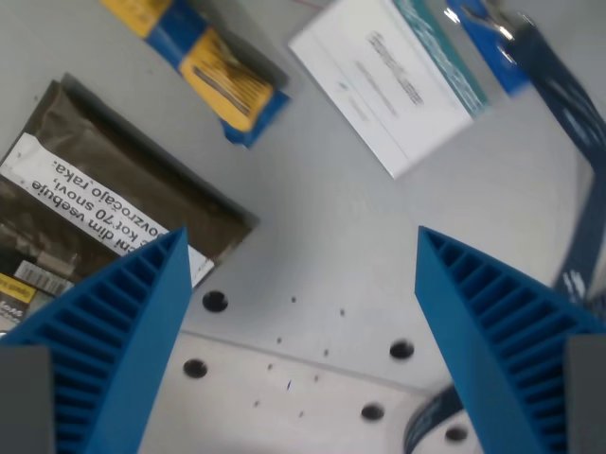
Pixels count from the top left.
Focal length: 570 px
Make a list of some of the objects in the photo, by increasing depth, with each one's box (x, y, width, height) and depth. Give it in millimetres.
1. blue yellow snack wrapper: [101, 0, 188, 147]; 315 mm
2. dark blue lanyard: [505, 25, 101, 279]; 342 mm
3. brown tobacco pouch: [0, 82, 250, 201]; 358 mm
4. dark blue lanyard: [403, 386, 60, 68]; 427 mm

